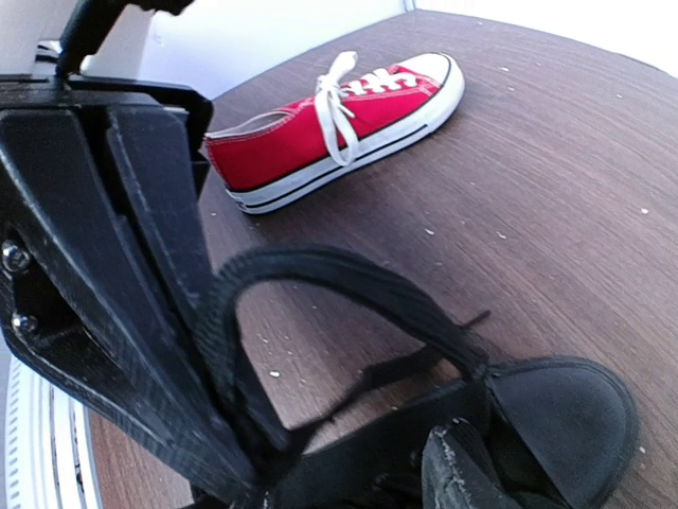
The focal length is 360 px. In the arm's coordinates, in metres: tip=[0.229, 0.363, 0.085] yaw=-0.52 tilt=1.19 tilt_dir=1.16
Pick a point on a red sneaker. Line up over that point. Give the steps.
Red sneaker: pixel (292, 148)
Going straight down, the gripper lands at: (350, 445)
Offset right in the picture ≈ -0.047 m
Offset up in the picture ≈ 0.215 m
Picture right, in the arm's axes = (cos(yaw), sin(yaw)) = (cos(-0.52), sin(-0.52)) = (0.868, -0.497)
Picture up, in the arm's axes = (-sin(yaw), cos(yaw)) = (0.497, 0.868)
Move = offset right * picture right + offset up * picture up = -0.047 * (0.868, -0.497) + 0.215 * (0.497, 0.868) = (0.066, 0.210) m
Target = tip + move = (0.229, 0.363) + (0.066, 0.210) = (0.295, 0.573) m
Distance to move = sqrt(0.066^2 + 0.210^2) = 0.220 m
Lined up before the move (within 0.02 m)? 0.220 >= 0.02, so no
